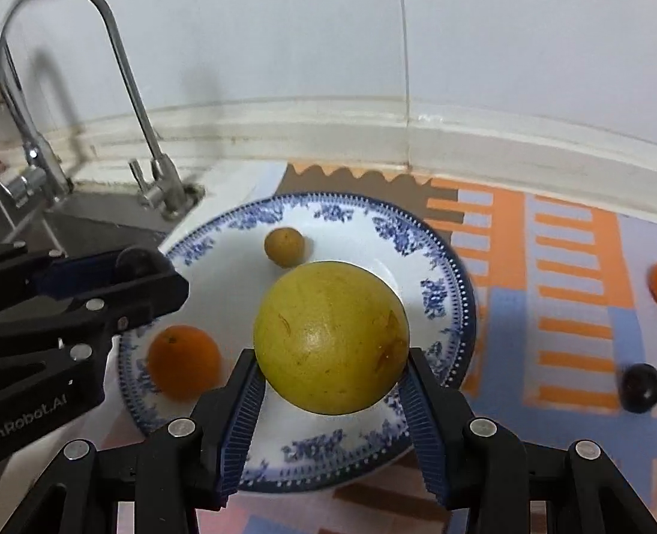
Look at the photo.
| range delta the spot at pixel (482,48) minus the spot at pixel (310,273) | 13.1 cm. |
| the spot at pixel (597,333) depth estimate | 17.9 cm. |
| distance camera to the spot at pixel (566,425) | 14.7 cm. |
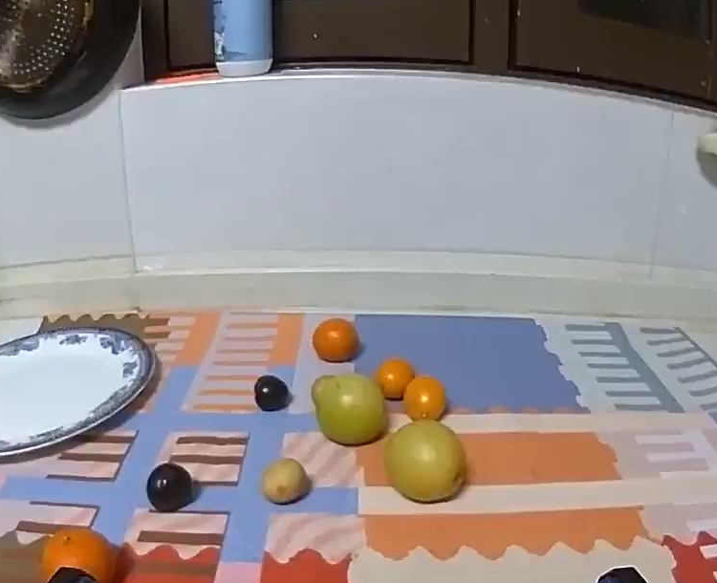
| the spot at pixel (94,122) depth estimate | 56.8 cm. |
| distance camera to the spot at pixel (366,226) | 61.7 cm. |
